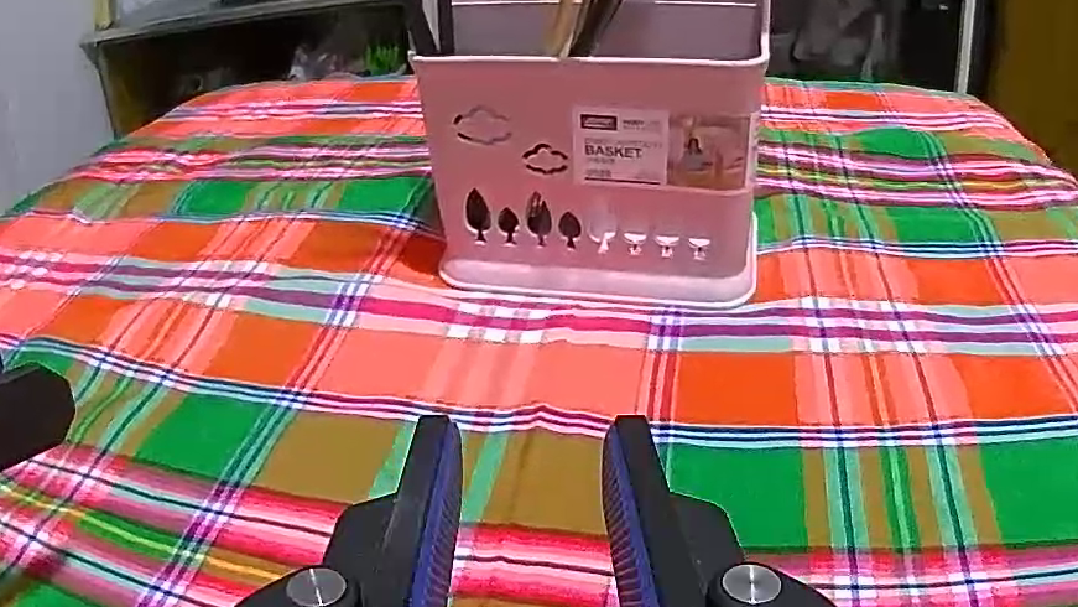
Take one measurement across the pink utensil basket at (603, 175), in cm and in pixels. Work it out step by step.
True size: about 13.7 cm
Edges: (423, 115), (758, 126)
Size in pixels = sqrt((758 - 423)^2 + (126 - 115)^2) = 335 px
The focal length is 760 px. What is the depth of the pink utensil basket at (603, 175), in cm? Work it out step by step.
Depth = focal length * true size / size in pixels = 760 * 13.7 / 335 = 31.1 cm
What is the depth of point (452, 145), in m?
0.320
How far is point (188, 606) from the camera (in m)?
0.196
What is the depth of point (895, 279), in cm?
31.8
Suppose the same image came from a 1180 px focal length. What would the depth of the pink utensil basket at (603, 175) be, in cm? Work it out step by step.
Depth = focal length * true size / size in pixels = 1180 * 13.7 / 335 = 48.3 cm
